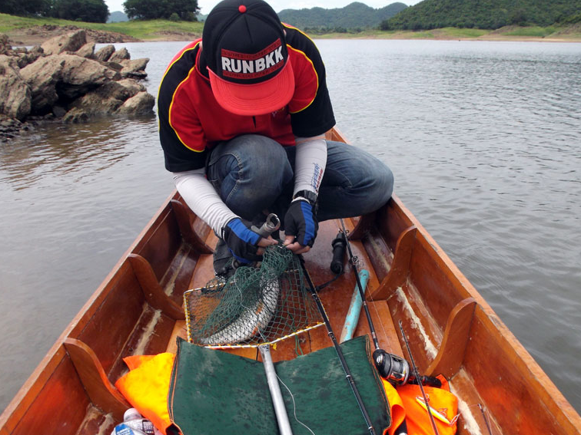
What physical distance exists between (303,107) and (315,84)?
0.62 ft

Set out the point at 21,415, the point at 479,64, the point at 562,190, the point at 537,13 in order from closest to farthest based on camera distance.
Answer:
the point at 21,415 → the point at 562,190 → the point at 479,64 → the point at 537,13

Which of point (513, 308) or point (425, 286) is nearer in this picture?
point (425, 286)

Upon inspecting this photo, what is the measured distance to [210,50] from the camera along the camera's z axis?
2.17 metres

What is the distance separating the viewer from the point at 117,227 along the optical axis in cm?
733

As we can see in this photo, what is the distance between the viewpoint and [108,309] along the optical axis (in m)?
2.45

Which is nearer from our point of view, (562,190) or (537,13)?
(562,190)

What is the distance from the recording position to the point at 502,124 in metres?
13.0

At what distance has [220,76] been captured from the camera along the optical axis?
223 cm

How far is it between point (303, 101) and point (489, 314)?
5.92 feet

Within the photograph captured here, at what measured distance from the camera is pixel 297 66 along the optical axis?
2680 mm

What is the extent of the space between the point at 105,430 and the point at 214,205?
140cm

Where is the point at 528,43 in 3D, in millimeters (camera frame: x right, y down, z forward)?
(35976, -26341, 61840)

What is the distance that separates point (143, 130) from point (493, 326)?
49.4 ft

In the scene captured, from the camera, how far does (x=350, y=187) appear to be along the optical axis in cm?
320

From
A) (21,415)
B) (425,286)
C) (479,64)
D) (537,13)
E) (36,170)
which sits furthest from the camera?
(537,13)

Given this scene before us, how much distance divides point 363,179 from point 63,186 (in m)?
8.50

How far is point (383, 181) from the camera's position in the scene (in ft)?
10.7

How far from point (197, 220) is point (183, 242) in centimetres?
61

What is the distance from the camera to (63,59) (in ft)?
57.4

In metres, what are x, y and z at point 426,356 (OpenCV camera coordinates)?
(0.86, 0.88, 2.53)

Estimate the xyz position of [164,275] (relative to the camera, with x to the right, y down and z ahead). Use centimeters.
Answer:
(-108, 49, 349)

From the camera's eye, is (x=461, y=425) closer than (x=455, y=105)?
Yes
